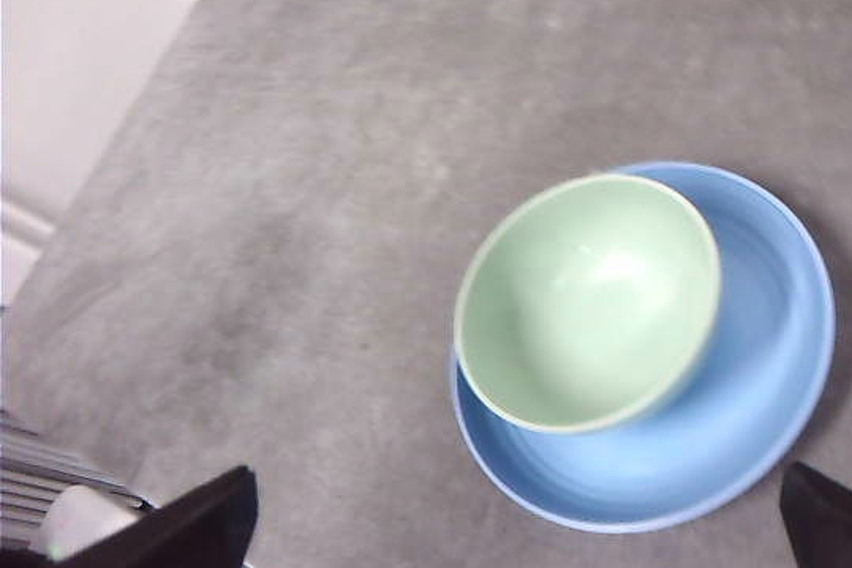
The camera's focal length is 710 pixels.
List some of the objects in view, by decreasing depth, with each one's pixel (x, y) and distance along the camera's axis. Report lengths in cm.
light green bowl: [593, 302]; 39.8 cm
blue plate: [764, 372]; 33.9 cm

